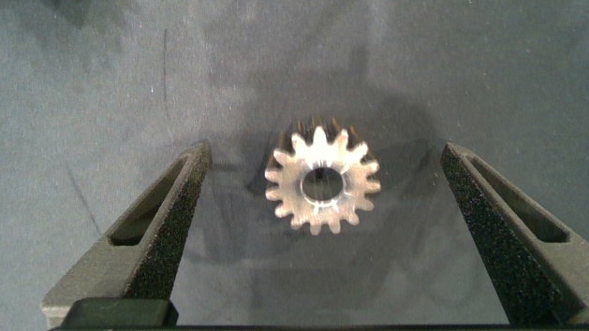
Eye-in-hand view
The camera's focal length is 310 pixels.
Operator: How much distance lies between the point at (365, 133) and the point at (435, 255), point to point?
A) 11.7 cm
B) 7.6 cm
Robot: B
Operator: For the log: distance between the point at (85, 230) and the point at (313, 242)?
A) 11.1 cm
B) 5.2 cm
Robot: A
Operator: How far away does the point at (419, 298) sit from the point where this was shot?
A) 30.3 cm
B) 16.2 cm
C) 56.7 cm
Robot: B
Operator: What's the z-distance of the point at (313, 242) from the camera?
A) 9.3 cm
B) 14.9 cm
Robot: B
